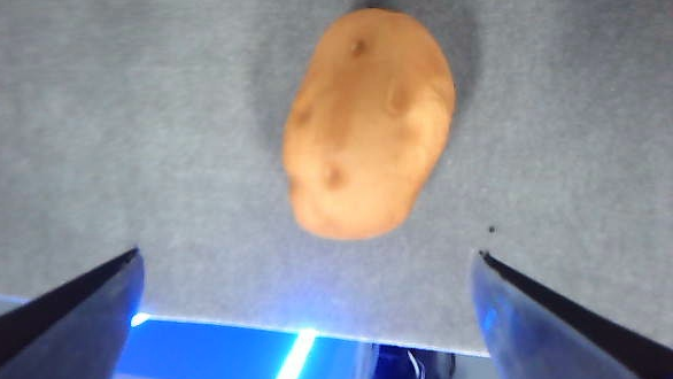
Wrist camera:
If I'm the end effector, what's the offset to the potato at <368, 123> from my fingertips? Answer: 19 mm right, 19 mm up, 62 mm forward.
